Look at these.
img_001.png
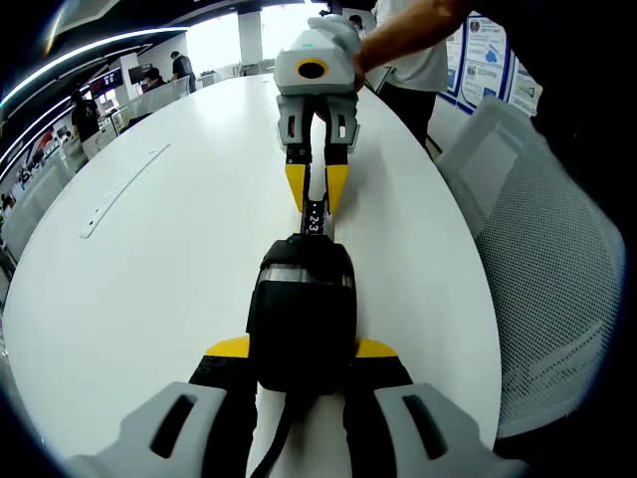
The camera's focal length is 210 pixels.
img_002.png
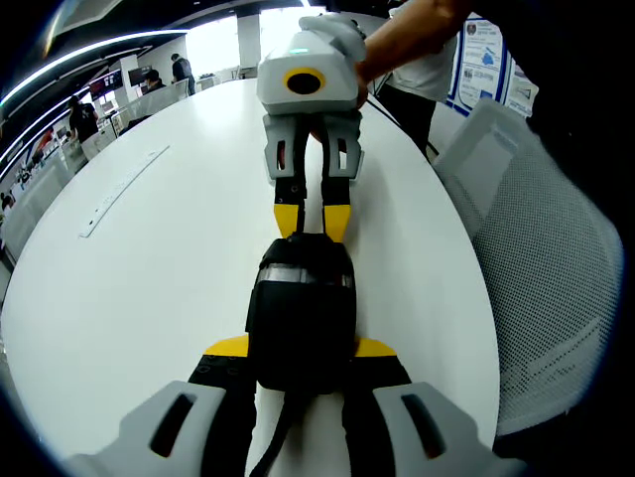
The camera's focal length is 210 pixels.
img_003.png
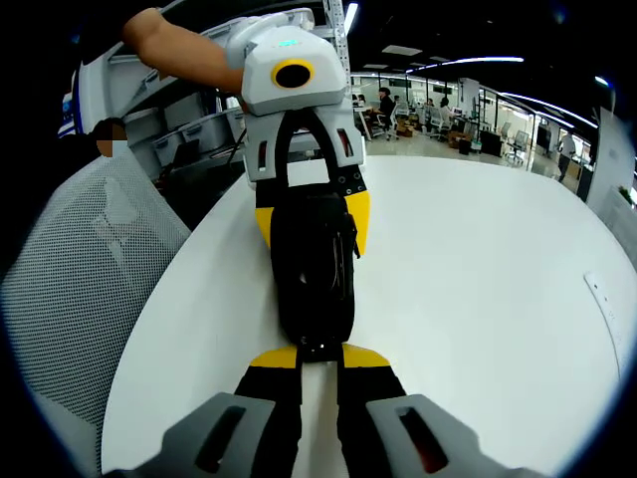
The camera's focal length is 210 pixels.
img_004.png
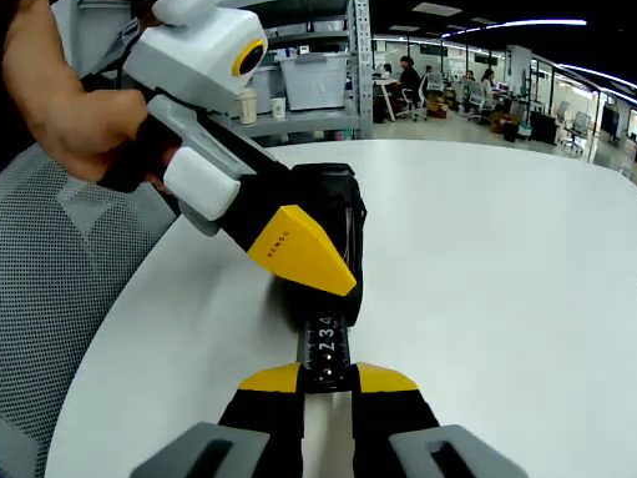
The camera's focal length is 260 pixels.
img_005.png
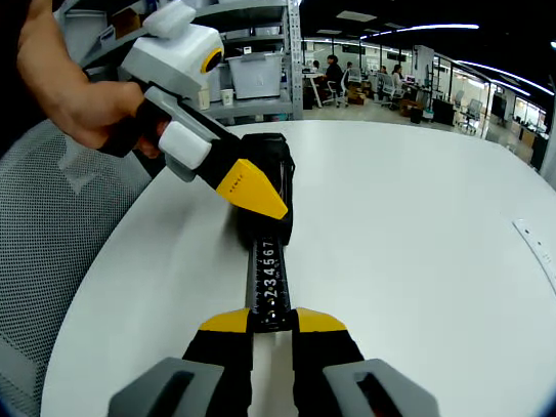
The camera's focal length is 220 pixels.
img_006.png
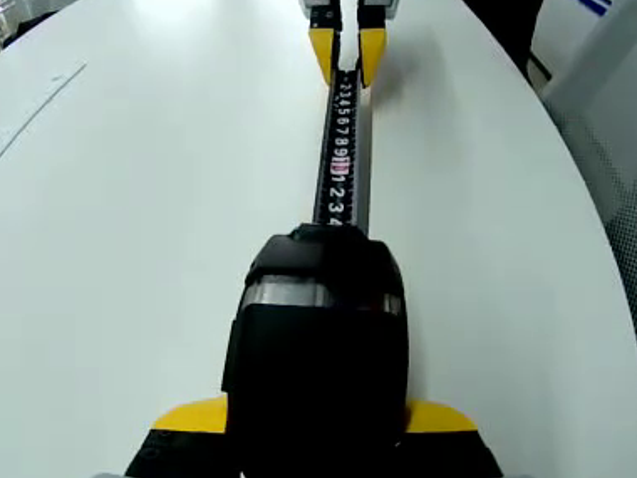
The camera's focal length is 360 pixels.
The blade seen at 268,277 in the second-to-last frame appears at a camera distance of 5.4 inches.
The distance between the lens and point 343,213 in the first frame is 9.0 inches.
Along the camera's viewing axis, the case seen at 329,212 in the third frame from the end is 5.3 inches out.
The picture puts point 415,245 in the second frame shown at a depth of 8.1 inches.
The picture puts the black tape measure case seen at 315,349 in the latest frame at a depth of 3.0 inches.
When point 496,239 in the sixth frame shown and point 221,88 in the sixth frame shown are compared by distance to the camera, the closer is point 496,239 in the sixth frame shown.
